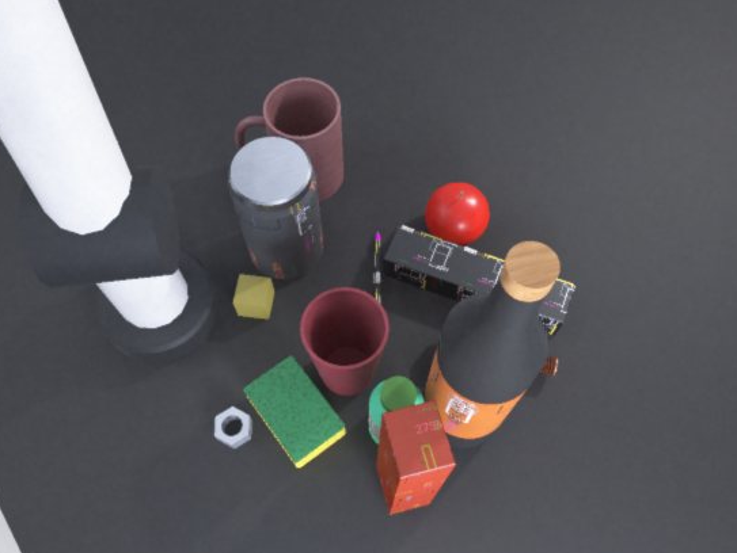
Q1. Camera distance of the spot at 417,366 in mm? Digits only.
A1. 662

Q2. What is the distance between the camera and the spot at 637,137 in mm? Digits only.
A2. 791

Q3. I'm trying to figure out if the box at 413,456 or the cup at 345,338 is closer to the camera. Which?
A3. box

